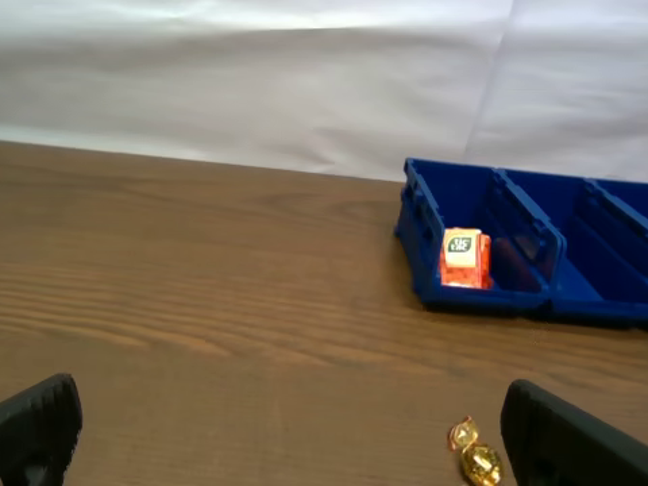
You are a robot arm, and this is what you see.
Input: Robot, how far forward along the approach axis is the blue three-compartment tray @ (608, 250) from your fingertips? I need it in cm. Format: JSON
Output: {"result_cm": 31.4}
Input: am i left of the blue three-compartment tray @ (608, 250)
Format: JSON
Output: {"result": true}
